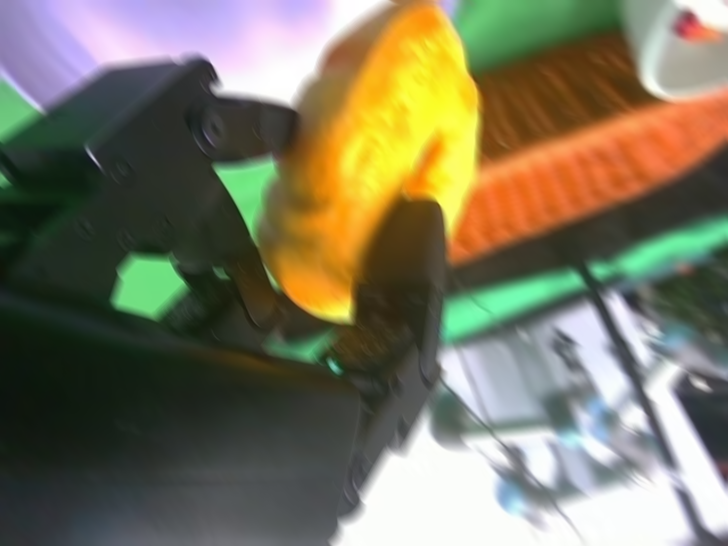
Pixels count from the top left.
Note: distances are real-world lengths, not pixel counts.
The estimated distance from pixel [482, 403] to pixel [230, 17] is 1836 millimeters.
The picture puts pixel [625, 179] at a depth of 422 millimeters.
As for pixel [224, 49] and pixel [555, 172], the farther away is pixel [555, 172].
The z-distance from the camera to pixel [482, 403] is 1827 millimeters.
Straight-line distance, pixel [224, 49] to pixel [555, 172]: 321 millimeters.
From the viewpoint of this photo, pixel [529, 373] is 1602 millimeters away.
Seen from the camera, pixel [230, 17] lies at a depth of 198 millimeters.
